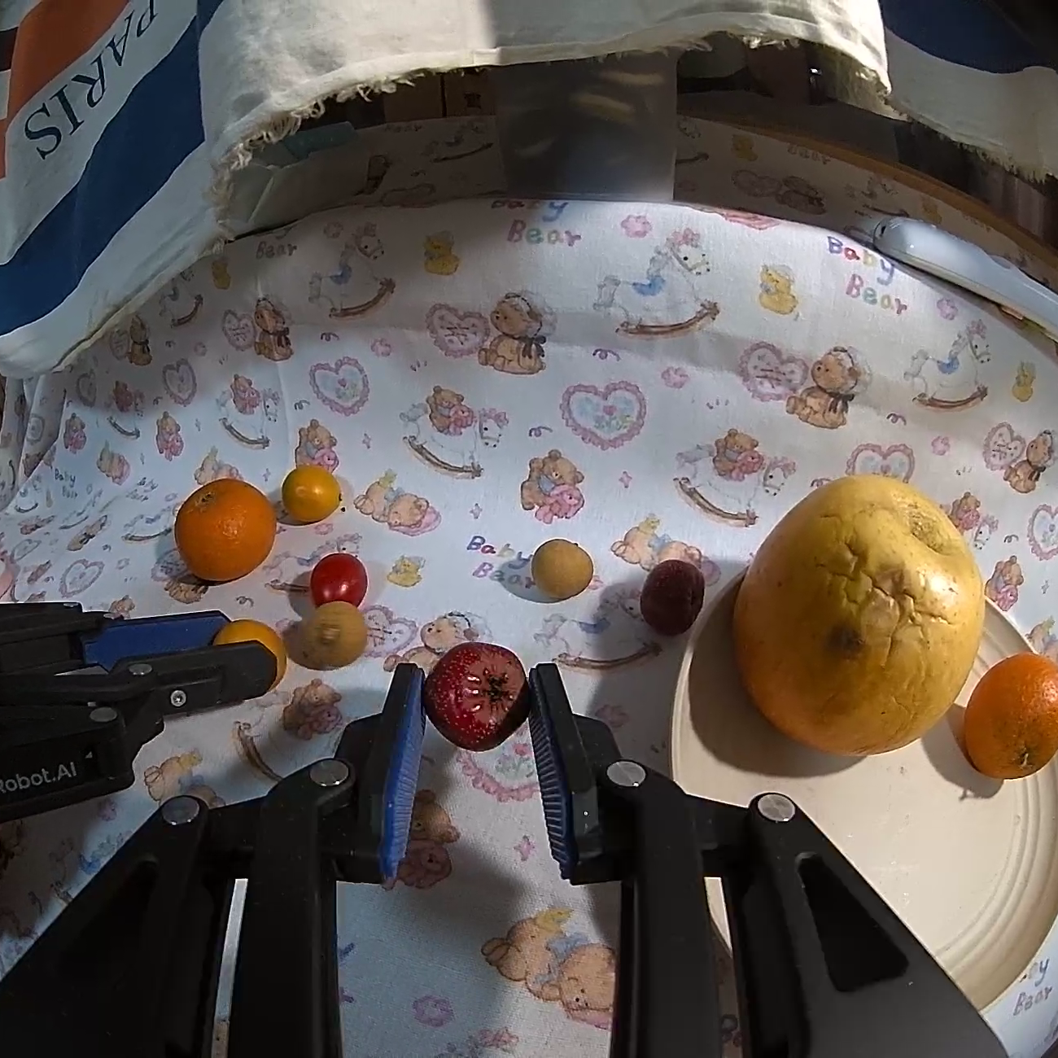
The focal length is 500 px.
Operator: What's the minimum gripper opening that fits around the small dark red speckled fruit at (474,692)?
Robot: 25 mm
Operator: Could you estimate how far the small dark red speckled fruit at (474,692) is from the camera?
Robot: 109 mm
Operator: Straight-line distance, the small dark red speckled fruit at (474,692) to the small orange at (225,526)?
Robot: 148 mm
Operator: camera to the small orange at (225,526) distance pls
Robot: 200 mm
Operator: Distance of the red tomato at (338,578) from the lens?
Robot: 191 mm
